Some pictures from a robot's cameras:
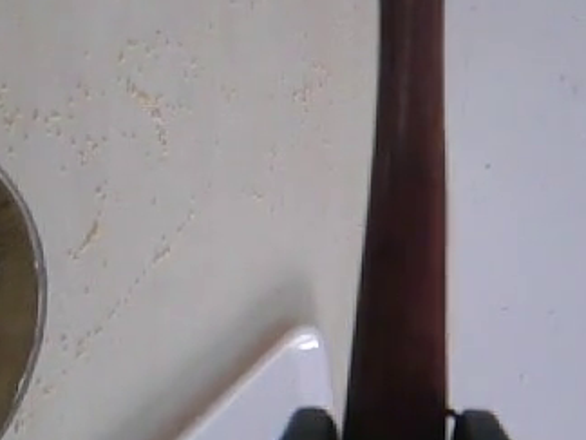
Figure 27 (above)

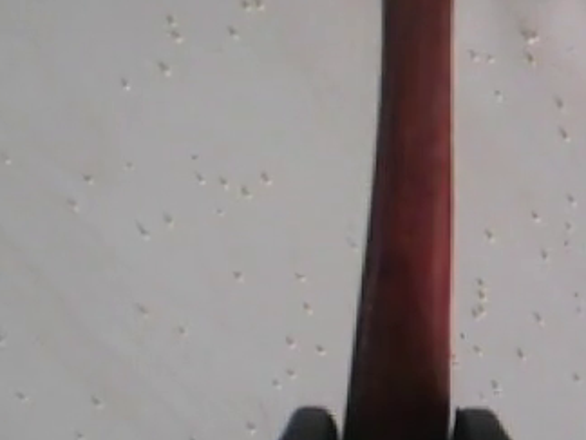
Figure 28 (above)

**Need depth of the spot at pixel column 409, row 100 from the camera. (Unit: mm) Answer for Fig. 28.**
110 mm

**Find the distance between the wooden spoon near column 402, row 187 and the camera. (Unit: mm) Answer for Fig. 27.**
110 mm

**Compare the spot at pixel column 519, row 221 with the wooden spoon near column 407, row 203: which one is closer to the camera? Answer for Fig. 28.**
The wooden spoon near column 407, row 203

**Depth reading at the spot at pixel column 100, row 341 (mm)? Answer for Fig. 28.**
287 mm

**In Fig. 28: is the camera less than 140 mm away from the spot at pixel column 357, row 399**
Yep

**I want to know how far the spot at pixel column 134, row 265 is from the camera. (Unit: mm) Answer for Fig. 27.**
425 mm

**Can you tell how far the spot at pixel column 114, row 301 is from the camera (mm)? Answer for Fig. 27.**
420 mm

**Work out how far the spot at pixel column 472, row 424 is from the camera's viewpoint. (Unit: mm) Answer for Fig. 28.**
109 mm

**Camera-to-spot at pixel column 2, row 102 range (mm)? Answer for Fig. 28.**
270 mm

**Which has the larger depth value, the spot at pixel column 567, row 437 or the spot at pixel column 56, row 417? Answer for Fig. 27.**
The spot at pixel column 567, row 437

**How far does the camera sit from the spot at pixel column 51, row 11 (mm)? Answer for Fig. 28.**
263 mm

